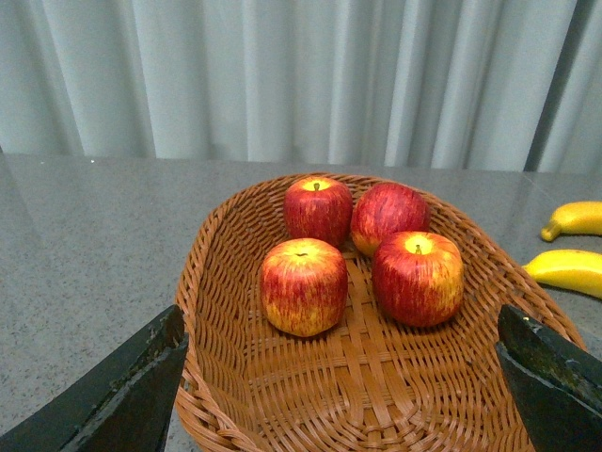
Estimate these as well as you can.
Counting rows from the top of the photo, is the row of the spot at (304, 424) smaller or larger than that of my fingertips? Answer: The row number is larger for the spot at (304, 424).
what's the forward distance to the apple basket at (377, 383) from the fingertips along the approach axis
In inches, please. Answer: 3.4 in forward.
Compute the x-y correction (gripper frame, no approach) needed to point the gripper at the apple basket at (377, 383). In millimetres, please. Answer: It's 42 mm to the right and 142 mm down in the gripper's frame.
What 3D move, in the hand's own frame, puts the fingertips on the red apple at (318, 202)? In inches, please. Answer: In gripper coordinates, the offset from the fingertips to the red apple at (318, 202) is 0.3 in to the right, 3.0 in down and 9.0 in forward.
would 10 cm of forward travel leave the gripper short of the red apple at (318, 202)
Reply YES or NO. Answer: YES.
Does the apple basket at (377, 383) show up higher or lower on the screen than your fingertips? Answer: In the image, the apple basket at (377, 383) appears lower than the fingertips.
